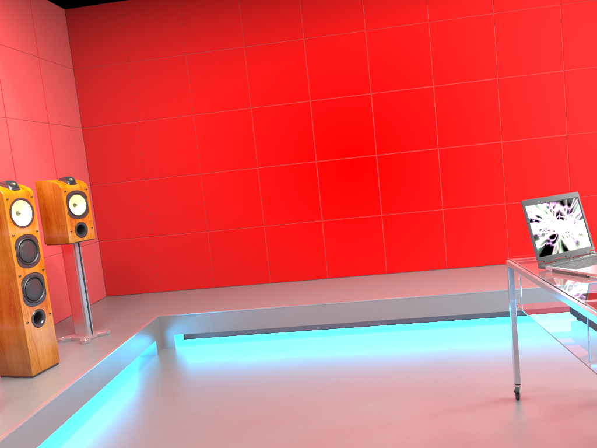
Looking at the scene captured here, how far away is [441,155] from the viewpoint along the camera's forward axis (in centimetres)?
421

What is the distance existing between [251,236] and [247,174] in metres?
0.53

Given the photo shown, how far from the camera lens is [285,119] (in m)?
4.31

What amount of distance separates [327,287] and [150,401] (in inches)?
65.5

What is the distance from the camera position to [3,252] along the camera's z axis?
2688 millimetres

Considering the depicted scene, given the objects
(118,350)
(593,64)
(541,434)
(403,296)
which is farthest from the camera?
(593,64)

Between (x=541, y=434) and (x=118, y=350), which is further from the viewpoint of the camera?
(x=118, y=350)

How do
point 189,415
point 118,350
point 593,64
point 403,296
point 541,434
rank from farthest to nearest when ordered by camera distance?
point 593,64 > point 403,296 > point 118,350 > point 189,415 > point 541,434

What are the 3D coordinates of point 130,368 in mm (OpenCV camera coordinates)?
(-1127, 967, 3463)

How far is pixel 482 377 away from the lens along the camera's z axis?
276 cm

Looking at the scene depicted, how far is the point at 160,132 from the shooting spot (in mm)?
4422

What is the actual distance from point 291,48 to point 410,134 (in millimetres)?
1195

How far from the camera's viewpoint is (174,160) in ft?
14.6

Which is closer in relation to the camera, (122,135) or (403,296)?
(403,296)

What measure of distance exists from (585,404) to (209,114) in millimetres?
3365

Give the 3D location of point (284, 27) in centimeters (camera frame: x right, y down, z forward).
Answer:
(-11, -161, 422)

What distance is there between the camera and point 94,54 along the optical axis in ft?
14.4

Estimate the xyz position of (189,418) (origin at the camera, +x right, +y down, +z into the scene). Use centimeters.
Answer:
(-56, 99, 264)

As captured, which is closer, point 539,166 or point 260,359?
point 260,359

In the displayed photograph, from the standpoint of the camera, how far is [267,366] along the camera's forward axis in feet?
10.7

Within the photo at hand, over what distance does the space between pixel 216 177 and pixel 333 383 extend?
2.19 meters

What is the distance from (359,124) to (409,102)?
0.44 m

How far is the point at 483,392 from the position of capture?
2590 mm
